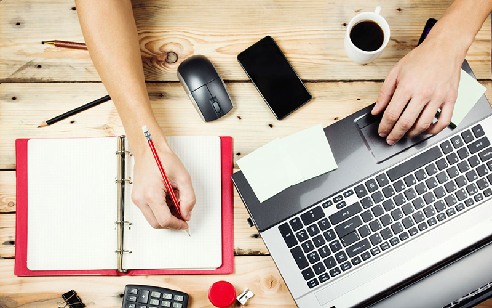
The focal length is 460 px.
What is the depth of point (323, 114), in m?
0.781
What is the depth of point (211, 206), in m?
0.756
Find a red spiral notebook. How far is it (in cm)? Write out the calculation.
Pixel: (88, 210)
Endpoints: (18, 206), (232, 215)
Span in the image = sqrt((232 - 18)**2 + (215 - 206)**2) = 214 px
Real span ~ 35.0 cm
Depth = focal length * real span / span in the image = 460 * 35.0 / 214 = 75.2 cm
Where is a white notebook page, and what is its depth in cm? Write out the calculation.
Pixel: (72, 204)
Endpoints: (70, 269), (74, 138)
Span in the image = sqrt((74 - 70)**2 + (269 - 138)**2) = 131 px
Real span ~ 21.3 cm
Depth = focal length * real span / span in the image = 460 * 21.3 / 131 = 74.8 cm
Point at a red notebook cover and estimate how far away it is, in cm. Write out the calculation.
Pixel: (23, 223)
Endpoints: (15, 223), (233, 222)
Span in the image = sqrt((233 - 15)**2 + (223 - 222)**2) = 218 px
Real span ~ 35.9 cm
Depth = focal length * real span / span in the image = 460 * 35.9 / 218 = 75.8 cm
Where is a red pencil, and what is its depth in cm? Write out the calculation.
Pixel: (163, 173)
Endpoints: (143, 126), (189, 235)
Span in the image = sqrt((189 - 143)**2 + (235 - 126)**2) = 118 px
Real span ~ 16.9 cm
Depth = focal length * real span / span in the image = 460 * 16.9 / 118 = 65.9 cm
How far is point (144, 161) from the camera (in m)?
0.692
